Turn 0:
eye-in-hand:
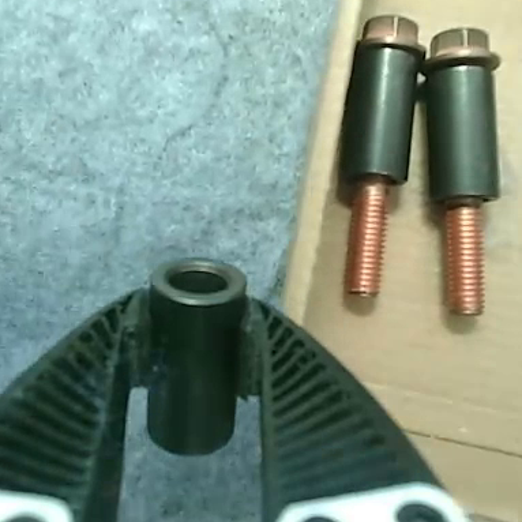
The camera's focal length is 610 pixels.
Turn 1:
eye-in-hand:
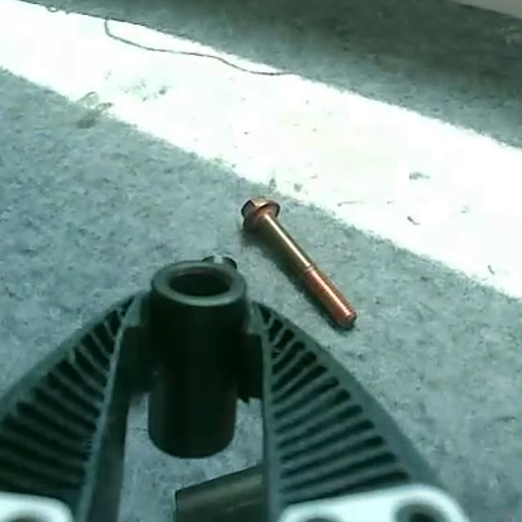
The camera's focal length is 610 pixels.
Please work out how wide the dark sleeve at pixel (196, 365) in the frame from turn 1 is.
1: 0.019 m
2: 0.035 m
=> 1
